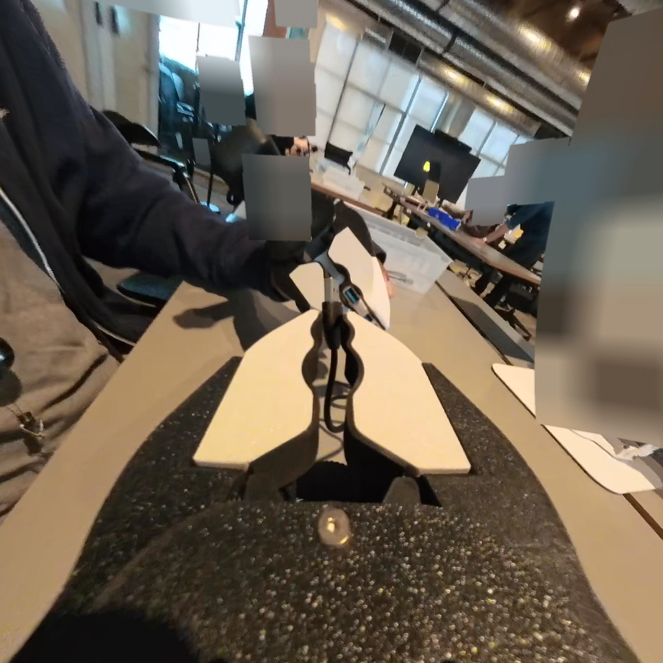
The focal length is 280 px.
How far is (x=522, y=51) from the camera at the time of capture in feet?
12.455

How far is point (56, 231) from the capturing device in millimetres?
282

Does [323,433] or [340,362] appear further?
[340,362]

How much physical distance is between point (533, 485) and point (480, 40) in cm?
590.2

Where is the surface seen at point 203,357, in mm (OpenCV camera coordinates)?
(-128, 27, 280)

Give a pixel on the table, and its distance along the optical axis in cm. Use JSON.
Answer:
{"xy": [423, 333], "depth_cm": 51.6}

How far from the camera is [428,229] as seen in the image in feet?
11.664

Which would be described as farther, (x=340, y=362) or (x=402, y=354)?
(x=340, y=362)

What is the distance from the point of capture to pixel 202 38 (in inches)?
152.61

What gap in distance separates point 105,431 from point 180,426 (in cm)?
17.8

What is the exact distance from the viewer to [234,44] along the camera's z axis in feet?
14.295

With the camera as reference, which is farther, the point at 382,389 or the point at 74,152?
the point at 74,152

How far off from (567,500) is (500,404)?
134 millimetres

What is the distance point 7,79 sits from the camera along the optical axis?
0.721ft

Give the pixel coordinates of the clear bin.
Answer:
(412, 251)

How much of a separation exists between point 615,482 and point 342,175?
81.69 inches

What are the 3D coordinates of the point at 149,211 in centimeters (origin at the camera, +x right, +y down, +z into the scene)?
(-23.5, -15.5, 35.9)

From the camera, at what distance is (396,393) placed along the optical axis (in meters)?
0.083

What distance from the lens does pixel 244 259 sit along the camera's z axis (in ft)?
1.129
